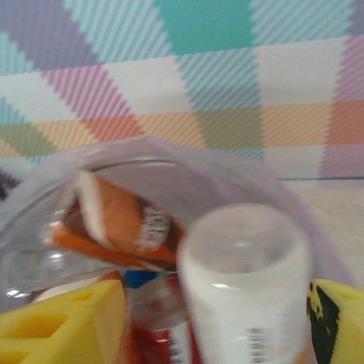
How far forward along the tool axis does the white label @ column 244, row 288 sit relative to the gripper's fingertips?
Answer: About 3.1 cm
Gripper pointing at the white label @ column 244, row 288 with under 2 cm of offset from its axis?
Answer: No
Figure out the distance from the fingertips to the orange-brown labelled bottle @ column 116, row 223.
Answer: About 13.4 cm
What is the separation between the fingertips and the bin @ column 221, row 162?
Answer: About 12.2 cm
